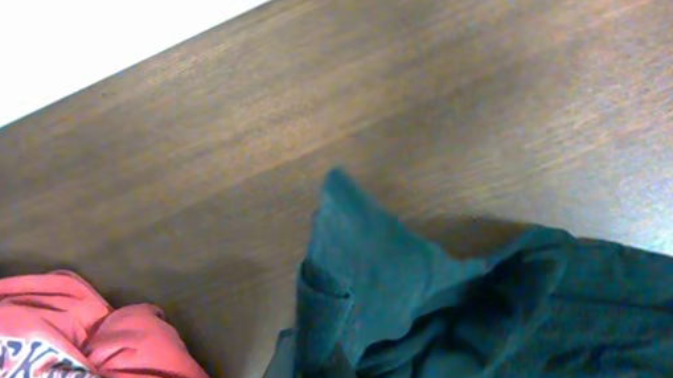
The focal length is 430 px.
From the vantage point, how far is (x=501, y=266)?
1.111 ft

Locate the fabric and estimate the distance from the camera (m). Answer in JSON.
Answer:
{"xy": [512, 325], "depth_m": 0.321}

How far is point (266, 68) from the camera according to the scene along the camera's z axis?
395 millimetres

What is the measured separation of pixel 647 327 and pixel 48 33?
541mm

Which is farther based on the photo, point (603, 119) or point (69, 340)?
point (603, 119)

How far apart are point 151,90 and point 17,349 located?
242mm

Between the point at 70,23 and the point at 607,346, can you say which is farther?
the point at 70,23

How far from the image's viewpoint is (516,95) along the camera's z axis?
0.376m

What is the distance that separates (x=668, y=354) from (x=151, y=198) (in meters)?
0.432

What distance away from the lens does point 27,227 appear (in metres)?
0.388

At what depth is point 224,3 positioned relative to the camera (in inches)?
15.06

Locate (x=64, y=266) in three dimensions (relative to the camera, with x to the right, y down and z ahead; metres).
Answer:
(-0.252, 0.071, 0.380)

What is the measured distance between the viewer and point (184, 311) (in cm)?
36.7

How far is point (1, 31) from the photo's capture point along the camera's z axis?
0.362 meters

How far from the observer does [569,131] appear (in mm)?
369

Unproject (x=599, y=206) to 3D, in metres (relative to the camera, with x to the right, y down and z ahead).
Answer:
(0.214, 0.015, 0.359)

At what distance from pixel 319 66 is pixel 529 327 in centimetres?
27.6
